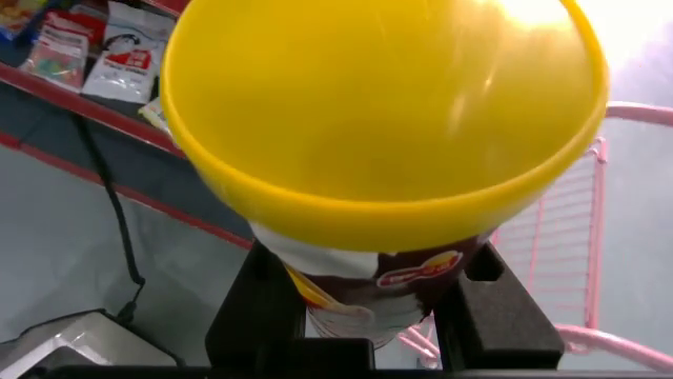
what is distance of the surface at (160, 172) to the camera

About 1117mm.

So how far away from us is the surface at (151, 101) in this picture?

About 741mm.

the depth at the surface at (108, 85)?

About 743mm.

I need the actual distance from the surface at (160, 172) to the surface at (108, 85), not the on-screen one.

About 416mm.

